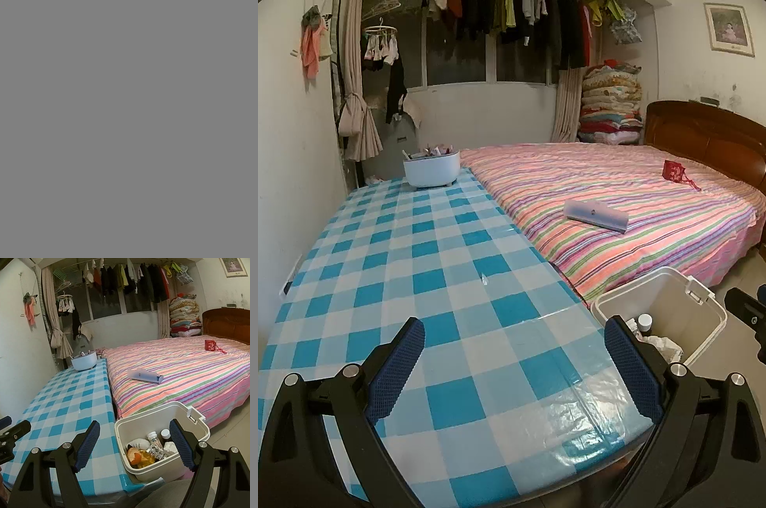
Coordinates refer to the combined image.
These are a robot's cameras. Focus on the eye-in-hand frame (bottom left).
The width across the pale grey flat box located at <146, 377> works out to 5.1 centimetres.
The estimate for the length of the pale grey flat box located at <146, 377> is 17.1 centimetres.
Comparing the orange peel located at <134, 456> and the small red pouch located at <210, 345>, the more distant object is the small red pouch.
Of the bed located at <193, 367> and the pale grey flat box located at <146, 377>, the camera is farther from the bed.
